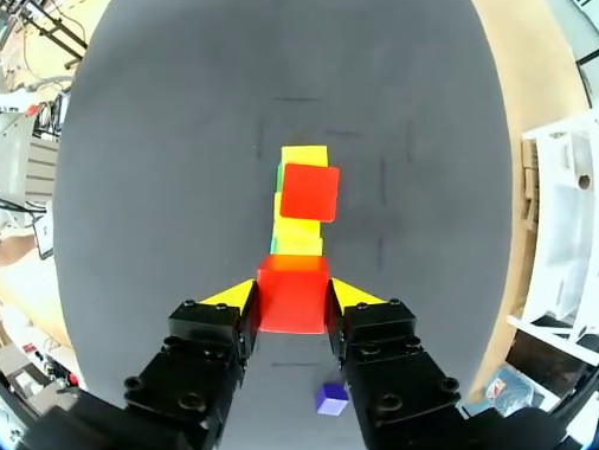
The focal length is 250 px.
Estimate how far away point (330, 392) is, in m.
0.224
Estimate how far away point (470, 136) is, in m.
0.261
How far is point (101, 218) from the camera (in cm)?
24.1
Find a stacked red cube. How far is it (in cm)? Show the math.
Location: (309, 190)
Endpoints: (282, 190), (337, 195)
Span in pixels = √((337 − 282)² + (195 − 190)²) = 55 px
Real span ≈ 2.9 cm
Depth = focal length × real span / span in pixels = 250 × 2.9 / 55 = 13.2 cm
